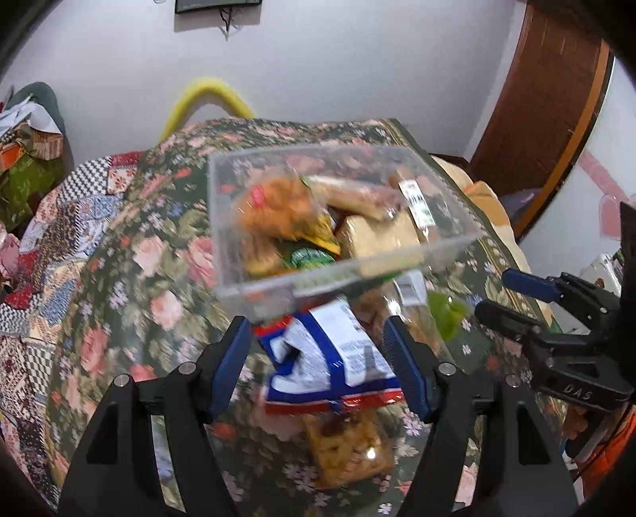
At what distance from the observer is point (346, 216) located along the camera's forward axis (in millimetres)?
232

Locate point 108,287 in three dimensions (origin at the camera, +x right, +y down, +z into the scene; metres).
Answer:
(-0.220, 0.031, 0.185)

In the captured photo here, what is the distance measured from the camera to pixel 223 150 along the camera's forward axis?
1.110 feet

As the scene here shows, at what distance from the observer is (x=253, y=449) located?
13.8 cm

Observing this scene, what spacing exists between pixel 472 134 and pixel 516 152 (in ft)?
1.602

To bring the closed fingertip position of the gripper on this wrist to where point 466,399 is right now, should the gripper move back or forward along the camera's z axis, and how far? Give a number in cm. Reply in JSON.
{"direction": "back", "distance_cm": 7.8}

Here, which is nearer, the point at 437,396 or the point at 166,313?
the point at 437,396

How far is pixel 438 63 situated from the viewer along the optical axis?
1.067 m

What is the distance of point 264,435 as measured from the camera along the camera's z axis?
146 mm

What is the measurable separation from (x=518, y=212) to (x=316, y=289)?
1675 millimetres

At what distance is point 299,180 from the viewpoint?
199 mm

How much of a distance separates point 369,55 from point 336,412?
1505 millimetres

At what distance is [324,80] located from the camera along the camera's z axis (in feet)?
3.491

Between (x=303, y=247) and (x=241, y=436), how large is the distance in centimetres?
17.1

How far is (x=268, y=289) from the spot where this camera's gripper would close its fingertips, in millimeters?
39

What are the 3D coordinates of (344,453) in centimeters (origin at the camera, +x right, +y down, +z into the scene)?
(1.7, 12.5, 11.9)

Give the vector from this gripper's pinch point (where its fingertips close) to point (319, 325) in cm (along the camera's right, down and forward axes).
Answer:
(0.1, 1.1, 3.1)

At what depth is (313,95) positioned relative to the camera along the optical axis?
1.127 meters

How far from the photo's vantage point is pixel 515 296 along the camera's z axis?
240mm

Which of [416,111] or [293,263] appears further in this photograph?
[416,111]

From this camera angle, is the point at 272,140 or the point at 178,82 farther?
the point at 178,82

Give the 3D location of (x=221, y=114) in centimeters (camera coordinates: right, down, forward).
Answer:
(-50.0, -74.0, 103.7)

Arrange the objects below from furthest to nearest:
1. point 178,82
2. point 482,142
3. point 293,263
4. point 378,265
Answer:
point 482,142
point 178,82
point 293,263
point 378,265

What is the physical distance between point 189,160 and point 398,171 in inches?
12.38

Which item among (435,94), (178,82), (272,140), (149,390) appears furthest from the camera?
(435,94)

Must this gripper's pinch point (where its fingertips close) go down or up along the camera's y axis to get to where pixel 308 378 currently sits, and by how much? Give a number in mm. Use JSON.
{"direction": "down", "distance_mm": 37}

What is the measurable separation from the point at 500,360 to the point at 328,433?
0.196 metres
